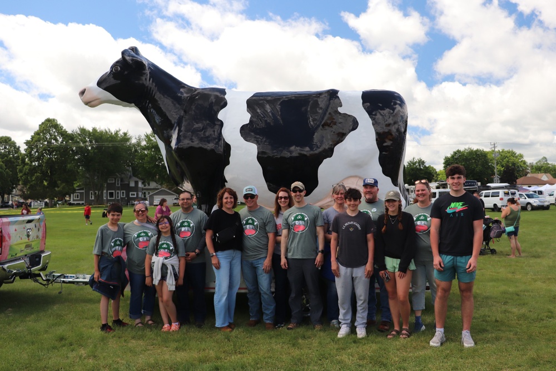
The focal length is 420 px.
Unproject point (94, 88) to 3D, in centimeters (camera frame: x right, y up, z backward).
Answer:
(-251, 133, -576)

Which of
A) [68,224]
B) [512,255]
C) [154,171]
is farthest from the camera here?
[154,171]

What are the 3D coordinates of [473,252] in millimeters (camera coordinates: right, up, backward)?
(1743, -598, -3744)

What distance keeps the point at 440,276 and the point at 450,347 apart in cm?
66

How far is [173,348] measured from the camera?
4.12 metres

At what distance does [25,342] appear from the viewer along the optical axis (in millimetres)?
4359

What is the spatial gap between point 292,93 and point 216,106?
1005mm

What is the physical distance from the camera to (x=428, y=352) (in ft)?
12.5

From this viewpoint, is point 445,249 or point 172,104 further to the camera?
point 172,104

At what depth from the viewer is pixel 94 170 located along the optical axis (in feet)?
193

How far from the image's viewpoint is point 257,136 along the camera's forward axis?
5.27 m

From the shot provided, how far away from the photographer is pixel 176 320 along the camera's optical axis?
470 centimetres

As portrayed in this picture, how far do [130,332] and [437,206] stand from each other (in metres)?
3.45

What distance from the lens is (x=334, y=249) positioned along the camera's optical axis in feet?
14.2

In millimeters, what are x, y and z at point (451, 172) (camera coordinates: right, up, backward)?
(1617, 125, -3930)

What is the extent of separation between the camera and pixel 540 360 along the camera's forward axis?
360cm

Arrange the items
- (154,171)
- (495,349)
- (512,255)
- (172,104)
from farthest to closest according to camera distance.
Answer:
(154,171) > (512,255) > (172,104) > (495,349)

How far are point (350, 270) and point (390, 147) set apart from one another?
174 cm

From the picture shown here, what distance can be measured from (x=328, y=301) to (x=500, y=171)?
78.9 m

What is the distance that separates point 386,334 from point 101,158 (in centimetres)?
6053

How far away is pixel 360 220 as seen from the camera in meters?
4.25

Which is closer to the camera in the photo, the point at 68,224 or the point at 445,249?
the point at 445,249

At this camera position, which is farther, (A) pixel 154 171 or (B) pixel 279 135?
(A) pixel 154 171
